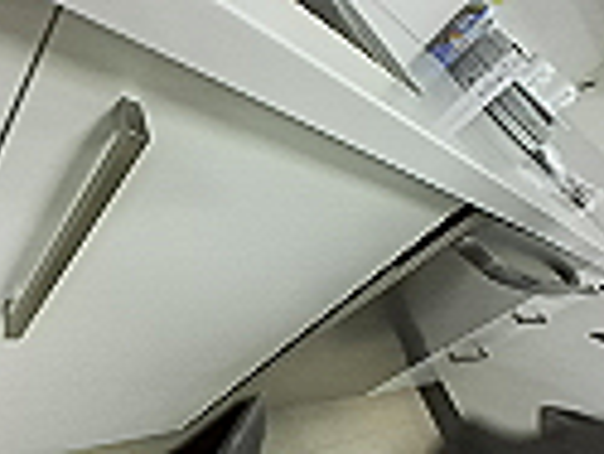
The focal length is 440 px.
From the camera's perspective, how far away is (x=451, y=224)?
586 mm

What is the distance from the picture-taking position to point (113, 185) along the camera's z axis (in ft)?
0.956

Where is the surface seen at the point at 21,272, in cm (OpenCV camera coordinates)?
(-23.4, 3.9, 38.1)

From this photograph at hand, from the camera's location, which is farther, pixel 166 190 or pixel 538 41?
pixel 538 41

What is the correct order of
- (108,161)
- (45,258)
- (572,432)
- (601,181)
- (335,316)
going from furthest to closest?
1. (601,181)
2. (335,316)
3. (45,258)
4. (108,161)
5. (572,432)

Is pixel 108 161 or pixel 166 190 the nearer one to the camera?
pixel 108 161

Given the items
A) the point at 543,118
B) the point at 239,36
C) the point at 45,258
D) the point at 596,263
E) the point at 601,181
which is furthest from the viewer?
the point at 601,181

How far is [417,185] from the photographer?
0.496m

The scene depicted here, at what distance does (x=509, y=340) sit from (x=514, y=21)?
1.094 meters

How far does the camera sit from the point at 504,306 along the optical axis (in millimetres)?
1079

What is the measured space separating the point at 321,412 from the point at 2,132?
4.109 ft

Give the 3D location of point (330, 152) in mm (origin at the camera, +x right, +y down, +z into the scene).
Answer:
(27, -68, 397)

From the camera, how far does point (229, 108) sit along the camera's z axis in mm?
317

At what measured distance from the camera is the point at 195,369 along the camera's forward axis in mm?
708

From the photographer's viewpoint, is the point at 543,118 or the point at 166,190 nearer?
the point at 166,190

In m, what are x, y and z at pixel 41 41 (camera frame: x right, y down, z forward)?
(-0.138, -0.099, 0.241)

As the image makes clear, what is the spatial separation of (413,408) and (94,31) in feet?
5.630

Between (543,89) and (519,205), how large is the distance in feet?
2.882

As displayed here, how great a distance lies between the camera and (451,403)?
5.641 feet

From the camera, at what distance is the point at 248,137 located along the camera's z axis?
13.68 inches

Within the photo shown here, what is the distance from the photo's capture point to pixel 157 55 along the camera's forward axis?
0.878ft

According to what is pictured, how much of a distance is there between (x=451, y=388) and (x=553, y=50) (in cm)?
128.3

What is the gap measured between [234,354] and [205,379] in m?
0.087
